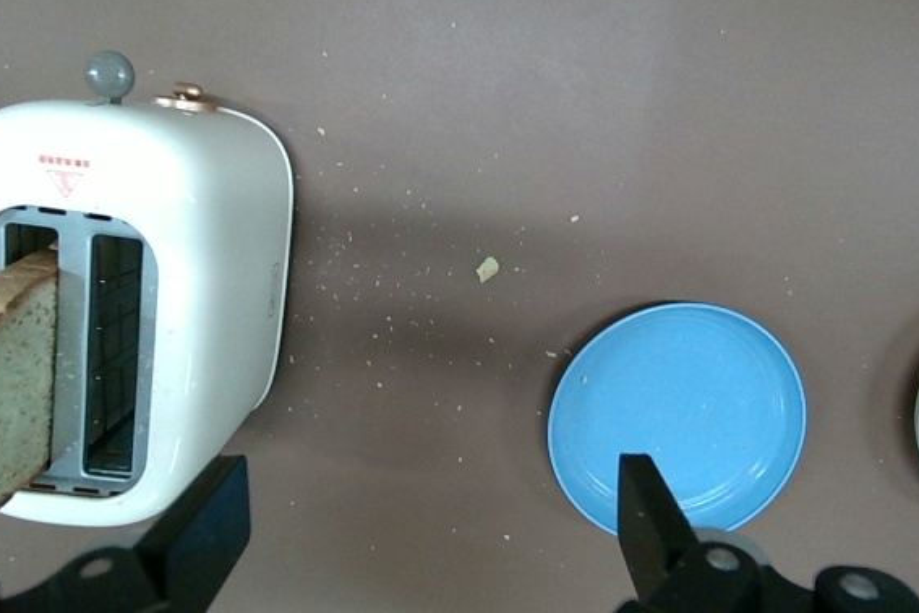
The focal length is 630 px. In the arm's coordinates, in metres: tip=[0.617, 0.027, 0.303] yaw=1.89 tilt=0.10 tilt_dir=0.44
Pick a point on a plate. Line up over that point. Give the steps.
Plate: pixel (684, 385)
Spot straight below the gripper: (456, 235)
Gap right in the picture ≈ 0.176 m
Gap up in the picture ≈ -0.122 m
Picture right, in the arm's axes = (cos(yaw), sin(yaw)) = (cos(1.89), sin(1.89)) = (-0.314, 0.949)
Picture up, in the arm's axes = (-sin(yaw), cos(yaw)) = (-0.949, -0.314)
Move = gap right × picture right + gap up × picture up = 0.176 × (-0.314, 0.949) + (-0.122) × (-0.949, -0.314) = (0.061, 0.205) m
New position = tip + move = (0.617, 0.027) + (0.061, 0.205) = (0.678, 0.232) m
Distance to move = √(0.061² + 0.205²) = 0.214 m
Already lined up (within 0.02 m)? 0.214 ≥ 0.02, so no
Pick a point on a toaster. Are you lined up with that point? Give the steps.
Toaster: pixel (162, 198)
Spot straight below the gripper: (456, 235)
Gap right in the picture ≈ -0.137 m
Gap up in the picture ≈ 0.054 m
Picture right, in the arm's axes = (cos(yaw), sin(yaw)) = (cos(1.89), sin(1.89)) = (-0.314, 0.949)
Picture up, in the arm's axes = (-sin(yaw), cos(yaw)) = (-0.949, -0.314)
Move = gap right × picture right + gap up × picture up = -0.137 × (-0.314, 0.949) + 0.054 × (-0.949, -0.314) = (-0.008, -0.147) m
New position = tip + move = (0.617, 0.027) + (-0.008, -0.147) = (0.609, -0.120) m
Distance to move = √((-0.008)² + (-0.147)²) = 0.147 m
Lined up (within 0.02 m)? 0.147 ≥ 0.02, so no
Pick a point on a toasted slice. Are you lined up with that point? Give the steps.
Toasted slice: pixel (4, 321)
Spot straight below the gripper: (456, 235)
Gap right in the picture ≈ -0.195 m
Gap up in the picture ≈ 0.006 m, after correcting for the viewing angle (in raw pixels, the point is below the landing spot)
Picture right, in the arm's axes = (cos(yaw), sin(yaw)) = (cos(1.89), sin(1.89)) = (-0.314, 0.949)
Picture up, in the arm's axes = (-sin(yaw), cos(yaw)) = (-0.949, -0.314)
Move = gap right × picture right + gap up × picture up = -0.195 × (-0.314, 0.949) + 0.006 × (-0.949, -0.314) = (0.056, -0.187) m
New position = tip + move = (0.617, 0.027) + (0.056, -0.187) = (0.673, -0.160) m
Distance to move = √(0.056² + (-0.187)²) = 0.195 m
Lined up (within 0.02 m)? 0.195 ≥ 0.02, so no
